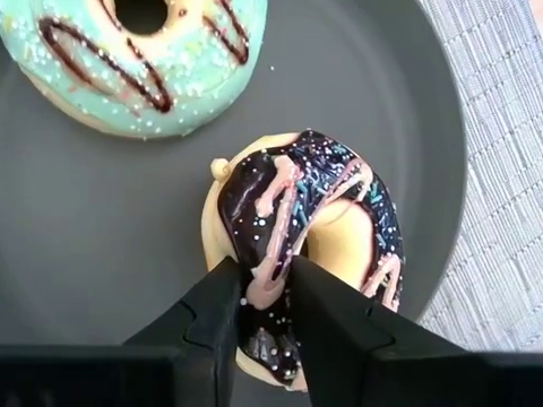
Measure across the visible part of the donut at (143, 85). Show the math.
Real span ≈ 7.0 cm
Edges: (22, 69), (252, 69)
Span in the image = 252 − 22 = 230 px
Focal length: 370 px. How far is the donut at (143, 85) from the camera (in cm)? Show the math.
Distance from the camera = focal length × real span / span in the image = 370 × 7.0 / 230 = 11.3 cm
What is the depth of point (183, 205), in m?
0.141
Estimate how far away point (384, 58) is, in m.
0.155
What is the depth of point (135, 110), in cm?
11.0
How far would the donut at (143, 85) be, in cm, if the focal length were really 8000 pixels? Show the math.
Distance from the camera = focal length × real span / span in the image = 8000 × 7.0 / 230 = 243.5 cm
